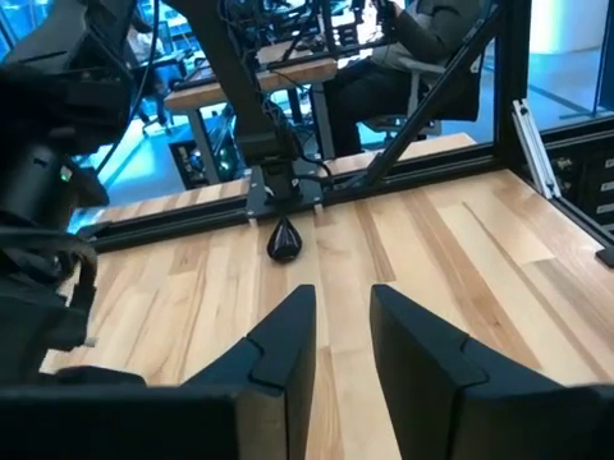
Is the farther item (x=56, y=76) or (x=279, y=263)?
(x=279, y=263)

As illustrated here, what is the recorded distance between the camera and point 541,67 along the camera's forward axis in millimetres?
3670

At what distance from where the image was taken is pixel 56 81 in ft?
0.73

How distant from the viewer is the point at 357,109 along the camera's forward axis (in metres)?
2.16

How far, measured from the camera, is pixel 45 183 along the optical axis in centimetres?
22.1

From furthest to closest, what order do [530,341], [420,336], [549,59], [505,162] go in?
[549,59], [505,162], [530,341], [420,336]

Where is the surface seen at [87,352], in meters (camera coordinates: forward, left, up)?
(0.488, 0.261, -0.145)

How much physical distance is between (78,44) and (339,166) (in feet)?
1.93

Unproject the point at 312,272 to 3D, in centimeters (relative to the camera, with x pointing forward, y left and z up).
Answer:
(53.2, -0.7, -5.5)

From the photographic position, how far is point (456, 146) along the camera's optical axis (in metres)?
0.75

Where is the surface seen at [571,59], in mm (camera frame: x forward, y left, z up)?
(3692, -2371, 1533)

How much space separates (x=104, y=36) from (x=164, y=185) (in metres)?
3.04

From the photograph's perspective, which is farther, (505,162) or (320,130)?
(320,130)

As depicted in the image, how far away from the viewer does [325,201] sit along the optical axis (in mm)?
668

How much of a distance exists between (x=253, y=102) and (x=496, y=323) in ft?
1.29

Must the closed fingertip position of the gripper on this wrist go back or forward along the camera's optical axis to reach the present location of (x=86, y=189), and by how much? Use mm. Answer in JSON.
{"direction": "forward", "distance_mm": 143}

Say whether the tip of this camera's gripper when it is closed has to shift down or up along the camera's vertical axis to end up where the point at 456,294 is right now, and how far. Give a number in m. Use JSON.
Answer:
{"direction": "down", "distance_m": 0.049}

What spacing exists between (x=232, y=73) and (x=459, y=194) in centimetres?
36.7

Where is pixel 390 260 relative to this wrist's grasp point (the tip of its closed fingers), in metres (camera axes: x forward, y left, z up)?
(0.410, -0.095, -0.018)

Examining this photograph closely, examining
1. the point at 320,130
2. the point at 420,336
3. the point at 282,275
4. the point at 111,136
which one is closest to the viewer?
the point at 420,336

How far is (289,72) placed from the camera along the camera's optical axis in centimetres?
178.1

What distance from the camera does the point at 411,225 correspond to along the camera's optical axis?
1.889 feet

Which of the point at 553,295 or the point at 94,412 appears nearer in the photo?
the point at 94,412

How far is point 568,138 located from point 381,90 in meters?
1.57

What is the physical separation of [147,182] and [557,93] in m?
3.22

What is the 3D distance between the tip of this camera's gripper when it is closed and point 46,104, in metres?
0.21

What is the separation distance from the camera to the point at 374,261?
524mm
